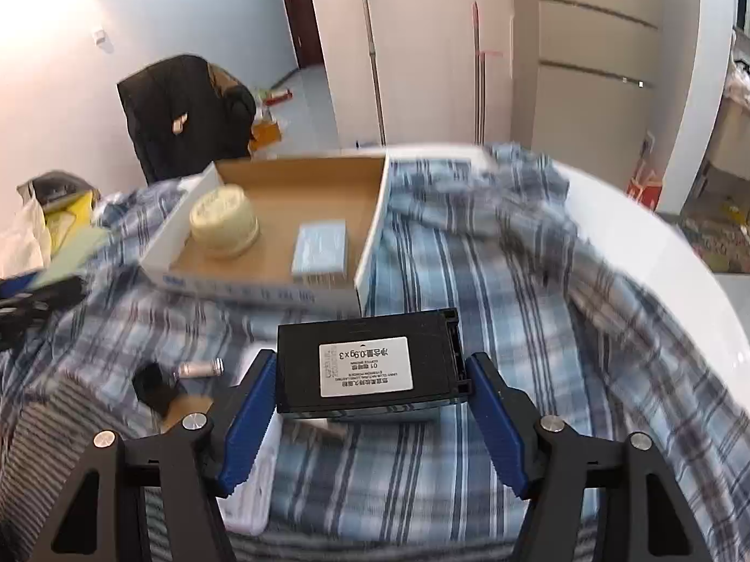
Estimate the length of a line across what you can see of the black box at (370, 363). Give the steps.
Actual span ≈ 3.4 cm
Edges: (366, 317), (375, 414)
Apparent span = sqrt((375 - 366)^2 + (414 - 317)^2) = 97 px
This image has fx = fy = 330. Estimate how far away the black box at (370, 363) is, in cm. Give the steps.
Depth = focal length * actual span / apparent span = 330 * 3.4 / 97 = 11.6 cm
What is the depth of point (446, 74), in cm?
138.1
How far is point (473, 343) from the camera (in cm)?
24.0
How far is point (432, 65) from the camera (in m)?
1.362
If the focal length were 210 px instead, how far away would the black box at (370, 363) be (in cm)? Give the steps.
Depth = focal length * actual span / apparent span = 210 * 3.4 / 97 = 7.4 cm
